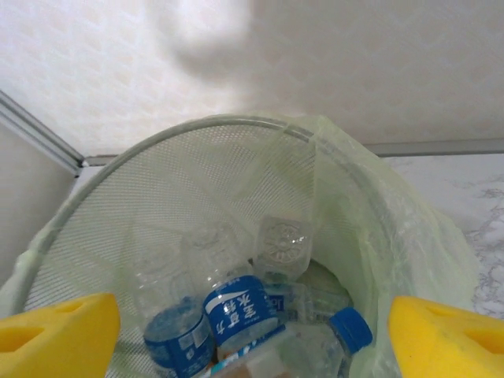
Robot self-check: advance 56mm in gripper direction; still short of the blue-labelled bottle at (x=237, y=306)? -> Yes.
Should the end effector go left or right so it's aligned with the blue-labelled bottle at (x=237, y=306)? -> left
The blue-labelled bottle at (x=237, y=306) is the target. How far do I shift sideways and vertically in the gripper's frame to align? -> Left 15mm / down 138mm.
